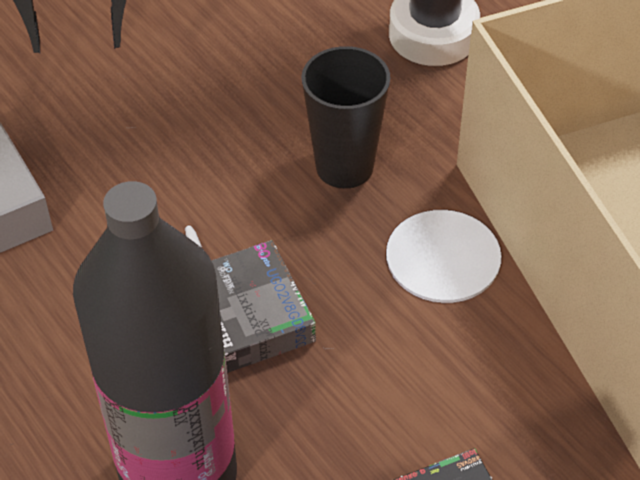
[request] For this image, determine the depth of the box at 260,307. Give it in cm. Format: JSON
[reply] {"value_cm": 106.6}
[request] So how far away from us is the coaster at 443,256 in this picture (cm)? Format: JSON
[reply] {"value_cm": 112.6}
[request] How far from the camera would you say the bottle at 155,345 is (cm)? Format: JSON
[reply] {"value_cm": 80.0}
